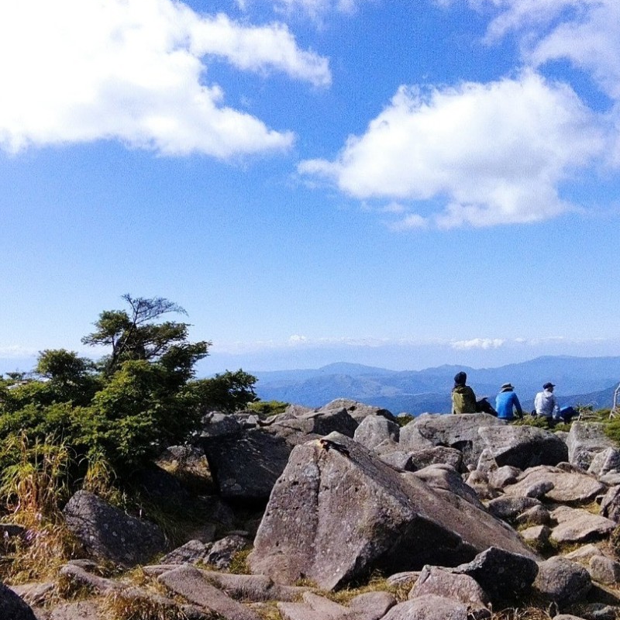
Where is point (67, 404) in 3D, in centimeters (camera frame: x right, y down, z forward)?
(-421, 164, 1205)

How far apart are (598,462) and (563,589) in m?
7.93

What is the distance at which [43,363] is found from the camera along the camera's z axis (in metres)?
13.0

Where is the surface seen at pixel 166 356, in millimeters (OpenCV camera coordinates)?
(-2847, 938, 13847)

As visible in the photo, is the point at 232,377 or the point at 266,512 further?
the point at 232,377

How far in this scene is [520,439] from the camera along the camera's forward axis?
51.9ft

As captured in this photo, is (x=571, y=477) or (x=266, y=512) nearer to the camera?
(x=266, y=512)

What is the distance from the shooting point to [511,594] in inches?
305

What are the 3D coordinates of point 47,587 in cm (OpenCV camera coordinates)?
(-308, 327, 809)

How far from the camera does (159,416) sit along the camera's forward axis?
37.1 ft

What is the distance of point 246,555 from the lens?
9.47 metres

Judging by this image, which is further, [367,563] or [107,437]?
[107,437]

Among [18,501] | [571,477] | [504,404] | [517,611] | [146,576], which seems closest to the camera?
[517,611]

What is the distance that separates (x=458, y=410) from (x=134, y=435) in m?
12.5

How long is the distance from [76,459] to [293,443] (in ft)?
12.4

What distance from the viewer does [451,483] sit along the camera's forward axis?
11.1 meters

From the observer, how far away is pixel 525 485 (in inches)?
514

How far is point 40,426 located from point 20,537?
89.9 inches

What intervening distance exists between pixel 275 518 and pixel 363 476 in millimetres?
1460

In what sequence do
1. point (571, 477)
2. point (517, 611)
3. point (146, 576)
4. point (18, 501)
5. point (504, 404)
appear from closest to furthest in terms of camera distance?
point (517, 611) → point (146, 576) → point (18, 501) → point (571, 477) → point (504, 404)

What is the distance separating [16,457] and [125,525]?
7.90 feet

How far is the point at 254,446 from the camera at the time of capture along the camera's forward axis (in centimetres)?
1209

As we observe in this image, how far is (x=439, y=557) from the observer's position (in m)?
8.72
